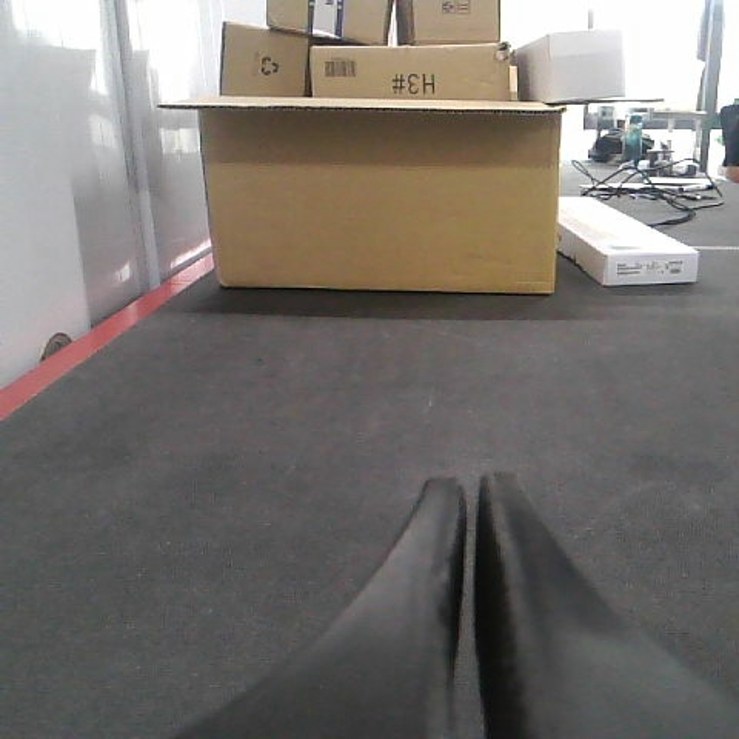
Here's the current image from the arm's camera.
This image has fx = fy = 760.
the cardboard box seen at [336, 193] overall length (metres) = 0.435
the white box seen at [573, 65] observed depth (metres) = 0.848
